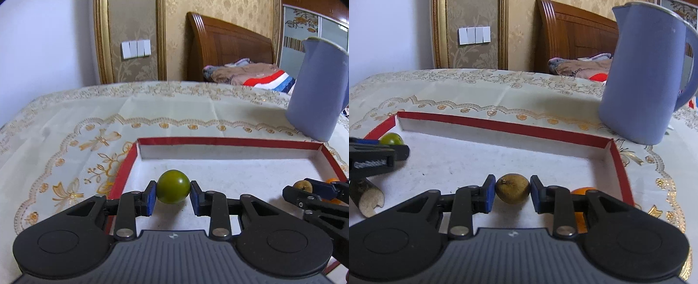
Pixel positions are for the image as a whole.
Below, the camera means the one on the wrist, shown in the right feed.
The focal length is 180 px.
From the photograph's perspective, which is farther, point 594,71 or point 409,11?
point 594,71

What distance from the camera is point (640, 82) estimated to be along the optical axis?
0.232 m

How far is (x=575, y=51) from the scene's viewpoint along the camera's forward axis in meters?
1.136

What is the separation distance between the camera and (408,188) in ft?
0.555

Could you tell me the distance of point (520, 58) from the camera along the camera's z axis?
3.480 ft

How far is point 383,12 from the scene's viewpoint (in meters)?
0.505

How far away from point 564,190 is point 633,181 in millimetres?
159

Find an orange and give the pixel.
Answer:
(581, 190)

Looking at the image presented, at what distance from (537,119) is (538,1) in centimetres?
102.9

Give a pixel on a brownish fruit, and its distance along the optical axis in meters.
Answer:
[512,188], 0.132 meters

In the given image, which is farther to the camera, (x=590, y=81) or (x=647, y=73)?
(x=590, y=81)

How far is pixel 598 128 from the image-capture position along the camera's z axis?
0.965 ft

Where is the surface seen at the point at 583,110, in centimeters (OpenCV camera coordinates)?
(12.1, -6.1, 34.4)

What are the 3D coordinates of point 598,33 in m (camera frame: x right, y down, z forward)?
(0.635, -0.884, 1.212)

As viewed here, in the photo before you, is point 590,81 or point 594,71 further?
point 594,71

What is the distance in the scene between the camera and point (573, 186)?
189mm

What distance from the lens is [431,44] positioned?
0.718m

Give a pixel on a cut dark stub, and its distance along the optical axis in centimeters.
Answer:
(366, 197), 11.9 centimeters

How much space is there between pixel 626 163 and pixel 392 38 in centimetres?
105.0

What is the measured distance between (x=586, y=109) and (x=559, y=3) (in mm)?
1052
